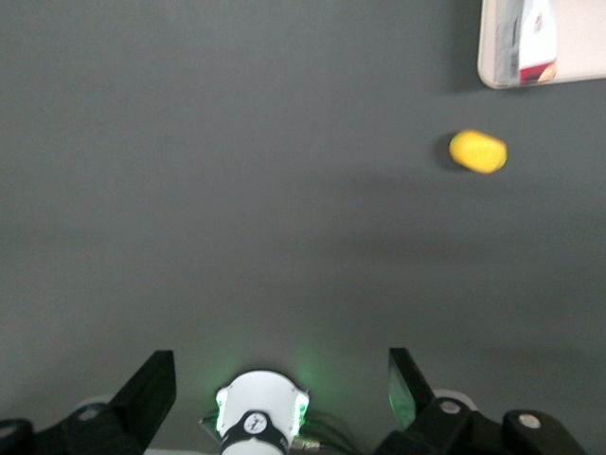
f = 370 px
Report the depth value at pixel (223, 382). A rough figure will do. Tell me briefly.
Pixel (223, 382) appears at a camera distance of 30 inches.
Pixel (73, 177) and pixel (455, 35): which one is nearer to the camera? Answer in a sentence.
Comparing pixel (73, 177) with pixel (455, 35), the nearer to the camera is pixel (455, 35).
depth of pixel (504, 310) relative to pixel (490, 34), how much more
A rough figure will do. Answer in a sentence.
Along the optical axis, pixel (504, 310) lies beyond pixel (490, 34) by 6 inches.
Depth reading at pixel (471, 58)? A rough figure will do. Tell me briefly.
The image puts pixel (471, 58) at a depth of 21 inches.
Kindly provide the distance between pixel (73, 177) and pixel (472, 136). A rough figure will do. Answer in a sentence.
Measured point to point, pixel (73, 177) and pixel (472, 136) are 25 inches apart.
